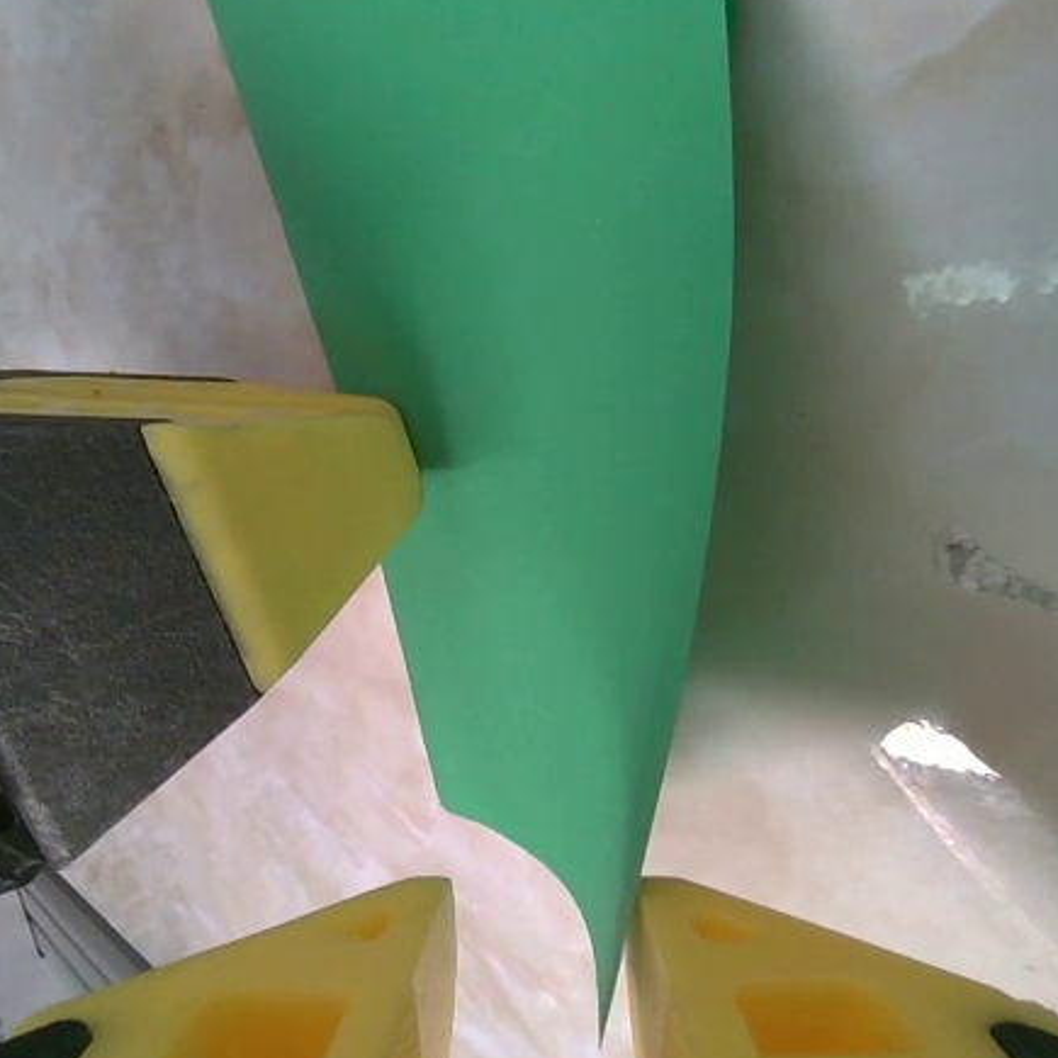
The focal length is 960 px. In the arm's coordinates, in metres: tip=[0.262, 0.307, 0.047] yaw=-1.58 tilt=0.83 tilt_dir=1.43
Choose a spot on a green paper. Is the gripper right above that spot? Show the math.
Green paper: at (497, 142)
Where the gripper would land: (761, 780)
Error right in the picture ≈ -0.041 m
Error up in the picture ≈ 0.073 m
Picture right, in the arm's axes = (cos(yaw), sin(yaw)) = (cos(-1.58), sin(-1.58)) = (-0.009, -1.000)
Picture up, in the arm's axes = (-sin(yaw), cos(yaw)) = (1.000, -0.009)
Move = error right × picture right + error up × picture up = -0.041 × (-0.009, -1.000) + 0.073 × (1.000, -0.009) = (0.073, 0.040) m
Goal = tip + move = (0.262, 0.307) + (0.073, 0.040) = (0.335, 0.347) m
Length of the move = √(0.073² + 0.040²) = 0.083 m
Lined up (within 0.02 m)? 0.083 ≥ 0.02, so no
